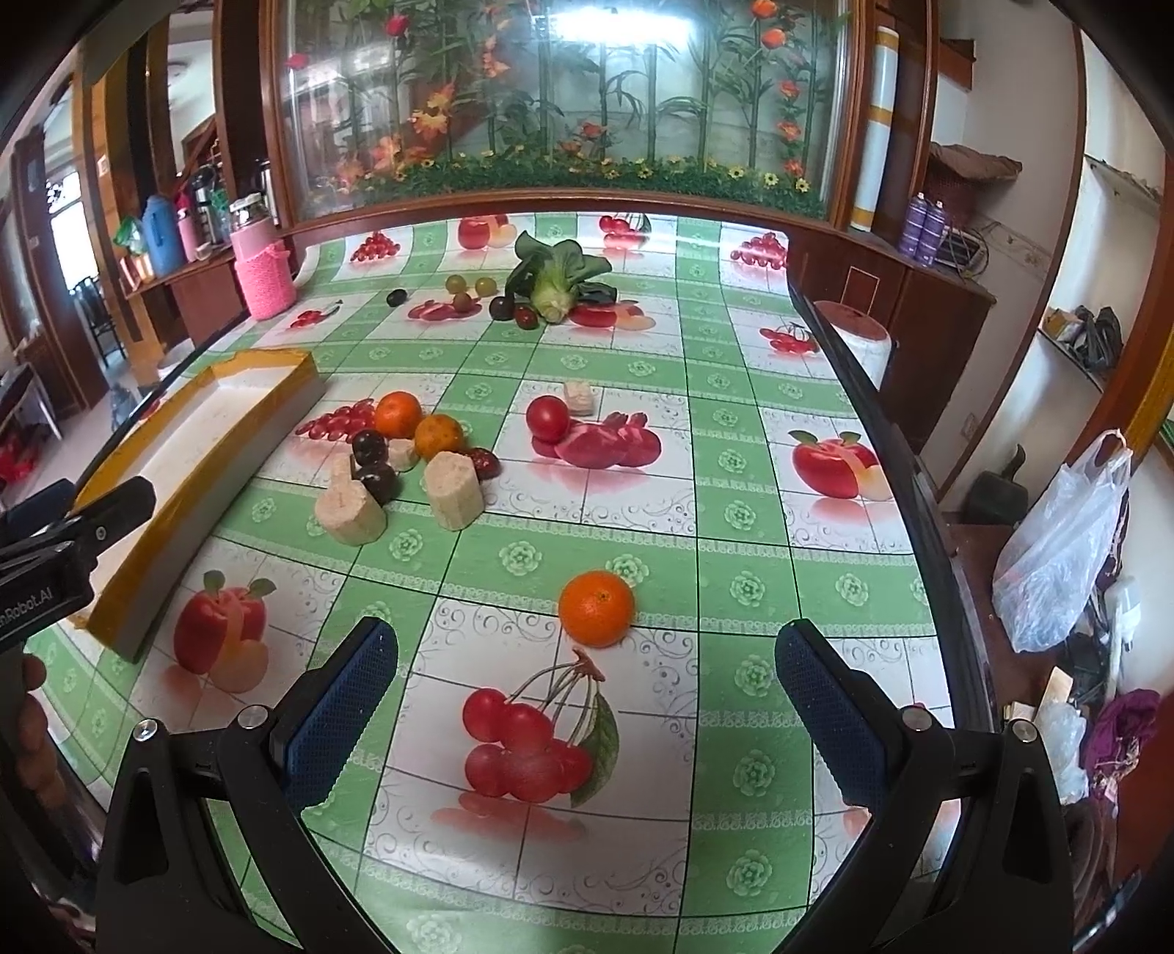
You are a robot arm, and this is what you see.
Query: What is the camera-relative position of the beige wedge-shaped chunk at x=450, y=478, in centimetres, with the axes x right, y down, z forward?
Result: (-7.2, -0.6, 23.6)
